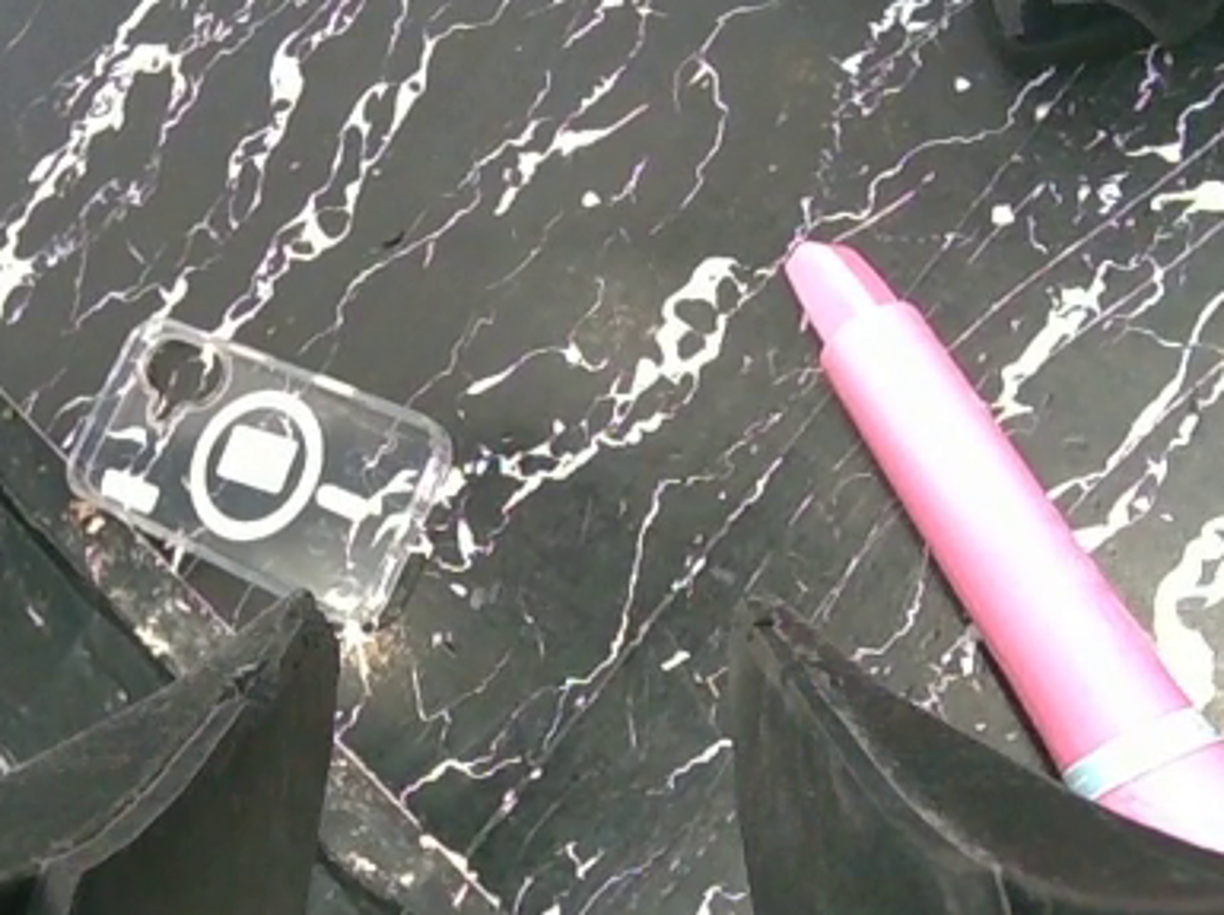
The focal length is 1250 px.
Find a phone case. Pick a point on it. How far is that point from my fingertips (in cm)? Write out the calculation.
Where the fingertips would meet: at (529, 623), depth ≈ 14.9 cm
Phone case: at (217, 446), depth ≈ 46.4 cm
Forward = object depth − fingertip depth = 46.4 − 14.9 = 31.5 cm
Right of the fingertips ≈ -11.9 cm
Down from the fingertips ≈ -2.4 cm
Total distance = √(forward² + right² + down²) = √(31.5² + (-11.9)² + (-2.4)²) = 33.8 cm
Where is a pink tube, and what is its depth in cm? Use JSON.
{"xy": [1130, 745], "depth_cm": 28.4}
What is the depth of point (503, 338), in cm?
43.0
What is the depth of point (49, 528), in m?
0.494
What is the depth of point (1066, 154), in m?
0.372
